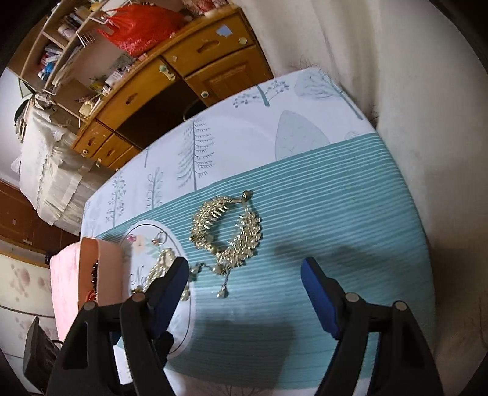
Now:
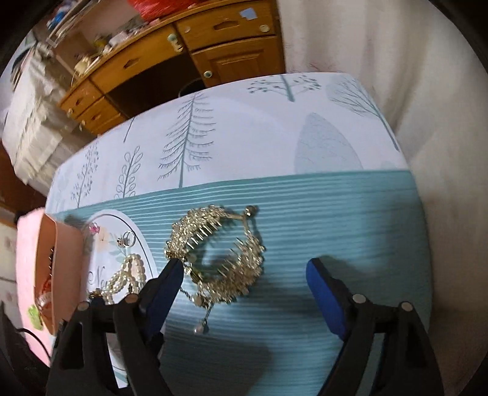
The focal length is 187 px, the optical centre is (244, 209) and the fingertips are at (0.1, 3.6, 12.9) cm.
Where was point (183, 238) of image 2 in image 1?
[201, 223]
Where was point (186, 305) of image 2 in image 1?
[210, 278]
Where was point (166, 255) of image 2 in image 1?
[191, 240]
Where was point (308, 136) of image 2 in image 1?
[283, 130]
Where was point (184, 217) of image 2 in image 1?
[200, 209]
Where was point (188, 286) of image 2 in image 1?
[209, 261]
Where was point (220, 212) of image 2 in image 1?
[224, 199]
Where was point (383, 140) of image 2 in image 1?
[347, 115]
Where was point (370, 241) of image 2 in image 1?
[346, 197]
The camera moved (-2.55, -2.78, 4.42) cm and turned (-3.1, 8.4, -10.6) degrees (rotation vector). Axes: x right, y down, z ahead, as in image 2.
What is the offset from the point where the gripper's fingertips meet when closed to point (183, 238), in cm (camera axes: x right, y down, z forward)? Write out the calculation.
Same point in image 1: (201, 223)
Lens distortion: small
With the camera's turn undone = (201, 223) rotated by (3.1, -8.4, 10.6) degrees = (170, 202)
Disparity in y = 202 - 238 = -36 px
Pixels from centre = 202 - 209 = -7 px
Depth = (focal length × move down - pixels from centre × move ahead) / disparity = (187 × (-2.78) - (-7) × 4.42) / (-36) = (-519.86 - (-30.94)) / (-36) = -488.92 / (-36) = 13.6 cm
Right of the camera ≈ -4.7 cm
Down from the camera ≈ 2.2 cm
From the fingertips = (right, down, depth) - fingertips = (-4.7, 2.2, 13.6) - (0.1, 3.6, 12.9) = (-4.8, -1.4, 0.7) cm
Between the fingers? maybe
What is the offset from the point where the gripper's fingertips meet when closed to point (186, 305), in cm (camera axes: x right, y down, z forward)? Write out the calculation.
Same point in image 1: (210, 278)
Lens distortion: too large to triangulate
Depth ≈ 13.1 cm
Right of the camera ≈ -4.7 cm
Down from the camera ≈ 7.7 cm
From the fingertips = (right, down, depth) - fingertips = (-4.7, 7.7, 13.1) - (0.1, 3.6, 12.9) = (-4.8, 4.1, 0.2) cm
Between the fingers? no
